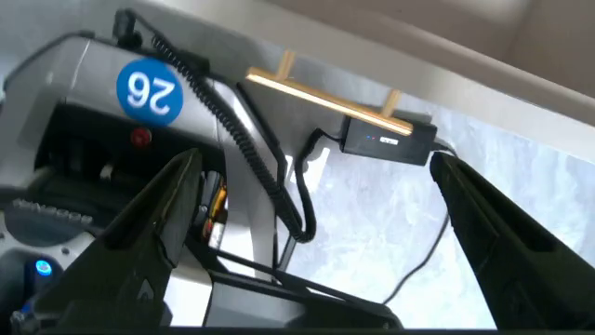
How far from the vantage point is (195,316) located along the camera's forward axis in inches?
12.25

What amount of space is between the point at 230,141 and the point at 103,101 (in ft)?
0.618

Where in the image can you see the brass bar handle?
(331, 98)

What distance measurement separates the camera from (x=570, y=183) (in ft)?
2.503

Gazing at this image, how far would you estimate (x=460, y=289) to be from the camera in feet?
2.981

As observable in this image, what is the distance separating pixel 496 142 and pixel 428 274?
42.1cm

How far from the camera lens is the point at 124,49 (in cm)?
40.5

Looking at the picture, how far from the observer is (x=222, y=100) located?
0.426m

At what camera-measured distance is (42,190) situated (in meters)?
0.332

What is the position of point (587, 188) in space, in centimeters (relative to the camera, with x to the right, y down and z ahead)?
(74.0, 4.8, 76.7)

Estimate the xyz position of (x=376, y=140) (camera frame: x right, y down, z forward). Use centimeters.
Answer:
(18.0, -6.5, 68.6)

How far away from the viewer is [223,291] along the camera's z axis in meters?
0.310

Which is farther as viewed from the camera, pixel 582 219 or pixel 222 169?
pixel 582 219

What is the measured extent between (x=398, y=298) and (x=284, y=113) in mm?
665

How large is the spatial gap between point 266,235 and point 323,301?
0.237 m

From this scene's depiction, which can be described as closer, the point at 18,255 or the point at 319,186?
the point at 18,255

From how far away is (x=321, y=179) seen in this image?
29.90 inches

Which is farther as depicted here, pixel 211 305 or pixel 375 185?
pixel 375 185
